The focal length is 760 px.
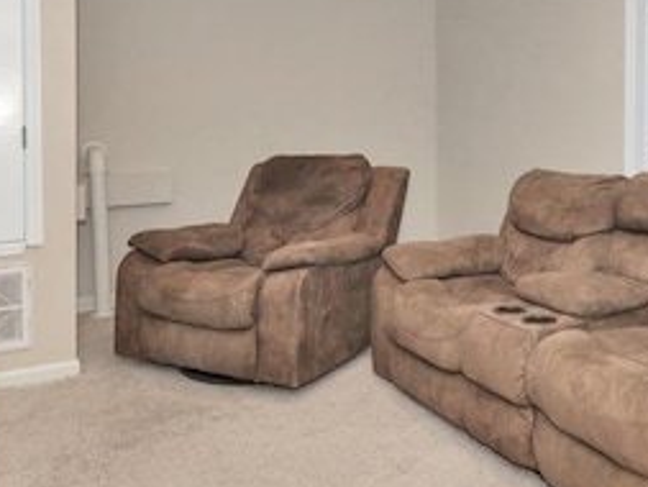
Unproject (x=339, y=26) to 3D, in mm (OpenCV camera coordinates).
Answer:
(128, -1513, 5220)

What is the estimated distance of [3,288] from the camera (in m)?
3.51

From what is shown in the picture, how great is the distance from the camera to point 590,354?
79.6 inches

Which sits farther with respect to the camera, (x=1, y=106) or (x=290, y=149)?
(x=290, y=149)

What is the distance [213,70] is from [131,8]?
588mm

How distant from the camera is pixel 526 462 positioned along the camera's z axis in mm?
2301

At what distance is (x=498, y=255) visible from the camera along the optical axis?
325 centimetres

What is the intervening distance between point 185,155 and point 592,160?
250cm

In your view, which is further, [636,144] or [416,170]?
[416,170]

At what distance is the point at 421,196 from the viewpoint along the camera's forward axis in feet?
18.3

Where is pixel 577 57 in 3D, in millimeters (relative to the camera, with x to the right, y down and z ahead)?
(1503, -1099, 4217)

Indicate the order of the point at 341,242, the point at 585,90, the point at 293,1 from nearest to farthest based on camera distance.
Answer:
the point at 341,242 < the point at 585,90 < the point at 293,1

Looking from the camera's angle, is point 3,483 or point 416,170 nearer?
point 3,483

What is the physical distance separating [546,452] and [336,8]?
381 cm

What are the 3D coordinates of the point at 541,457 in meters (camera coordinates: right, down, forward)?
(0.65, 0.63, 2.20)

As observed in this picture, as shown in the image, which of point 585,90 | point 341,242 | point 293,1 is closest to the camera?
point 341,242

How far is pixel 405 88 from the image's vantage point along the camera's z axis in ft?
18.0

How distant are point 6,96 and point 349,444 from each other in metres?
2.05

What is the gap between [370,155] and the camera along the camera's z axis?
5416 millimetres

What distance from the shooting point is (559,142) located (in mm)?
4405

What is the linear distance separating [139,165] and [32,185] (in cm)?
131

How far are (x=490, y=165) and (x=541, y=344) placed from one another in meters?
2.99

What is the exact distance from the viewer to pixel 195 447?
9.05 ft
